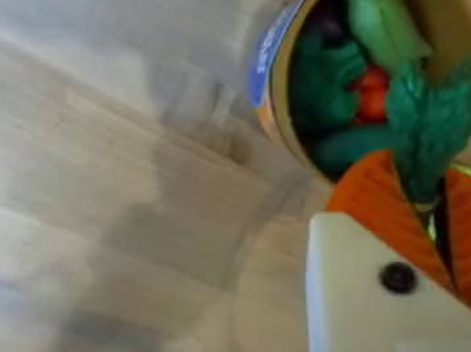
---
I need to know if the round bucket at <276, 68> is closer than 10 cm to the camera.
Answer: no
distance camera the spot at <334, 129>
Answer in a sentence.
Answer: I'd say 32.2 cm.
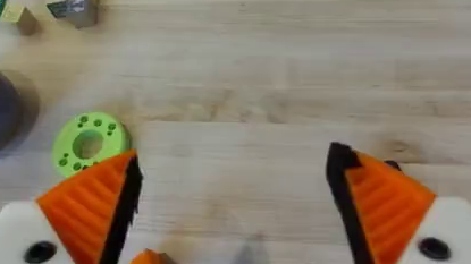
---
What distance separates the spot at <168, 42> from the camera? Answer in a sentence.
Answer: That's 57.2 cm.
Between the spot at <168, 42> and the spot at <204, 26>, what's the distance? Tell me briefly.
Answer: Close to 5.5 cm.
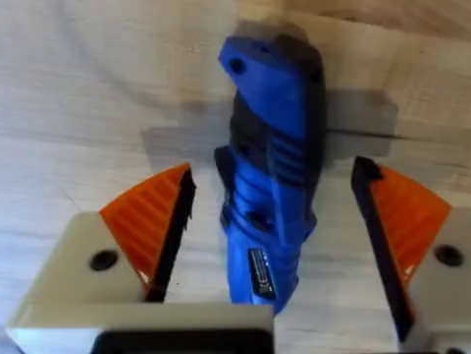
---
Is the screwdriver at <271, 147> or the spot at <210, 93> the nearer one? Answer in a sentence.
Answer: That would be the screwdriver at <271, 147>.
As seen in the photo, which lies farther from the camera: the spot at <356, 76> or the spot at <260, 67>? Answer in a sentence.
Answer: The spot at <356, 76> sits farther back.
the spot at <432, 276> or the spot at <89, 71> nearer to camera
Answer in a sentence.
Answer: It looks like the spot at <432, 276> is nearer.
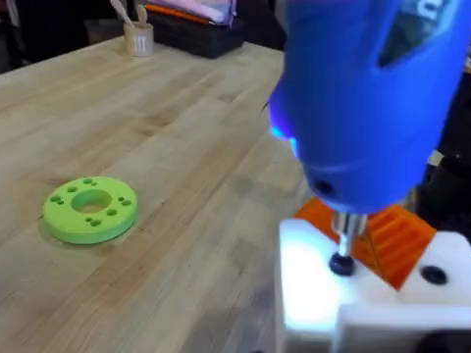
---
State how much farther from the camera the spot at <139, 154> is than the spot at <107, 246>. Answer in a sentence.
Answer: It's 13.5 cm farther away.
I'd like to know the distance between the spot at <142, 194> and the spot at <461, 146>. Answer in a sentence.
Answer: That's roughly 37.4 cm.
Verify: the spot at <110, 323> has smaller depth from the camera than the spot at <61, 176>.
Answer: yes
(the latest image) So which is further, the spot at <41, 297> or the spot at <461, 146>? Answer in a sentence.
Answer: The spot at <461, 146> sits farther back.
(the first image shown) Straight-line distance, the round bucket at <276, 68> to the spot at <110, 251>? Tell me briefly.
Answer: roughly 17.9 cm
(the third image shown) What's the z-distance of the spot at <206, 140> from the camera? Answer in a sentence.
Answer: It's roughly 21.8 cm from the lens.
